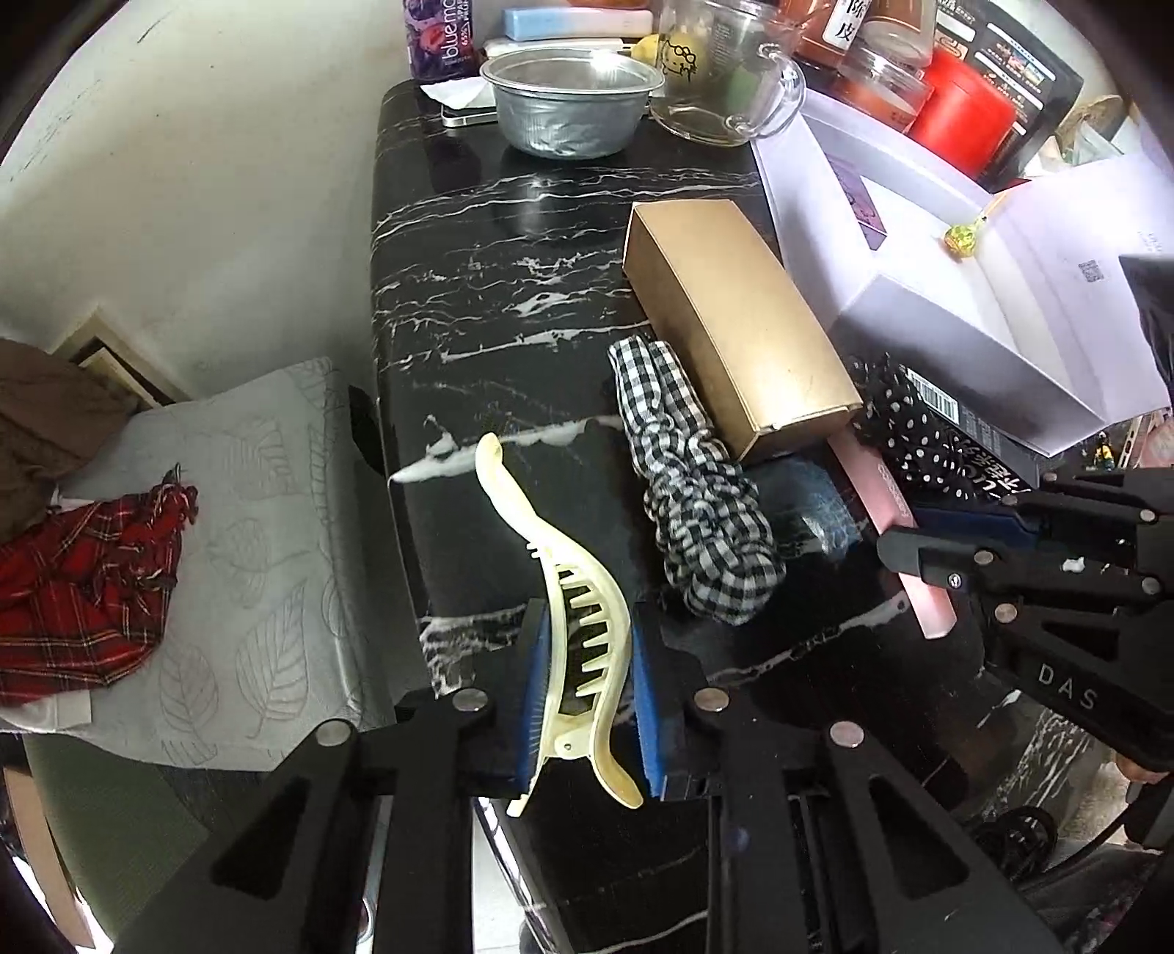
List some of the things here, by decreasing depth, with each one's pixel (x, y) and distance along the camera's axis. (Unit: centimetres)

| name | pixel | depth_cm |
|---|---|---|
| black polka dot scrunchie | [926, 459] | 13.3 |
| brown cardboard box | [771, 381] | 12.0 |
| black white checkered scrunchie | [716, 543] | 11.4 |

